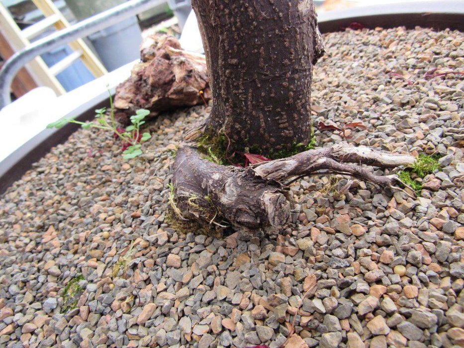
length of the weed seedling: 97 millimeters.
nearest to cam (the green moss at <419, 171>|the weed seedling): The green moss.
